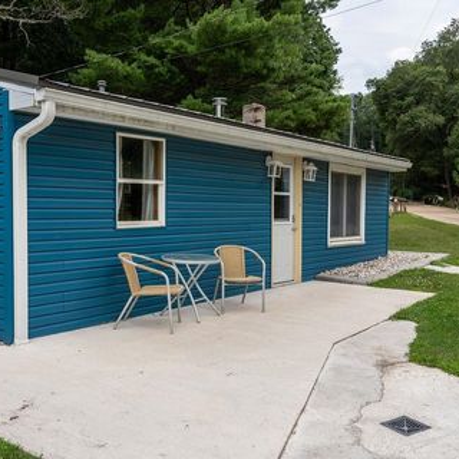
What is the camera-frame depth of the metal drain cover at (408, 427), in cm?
326.8
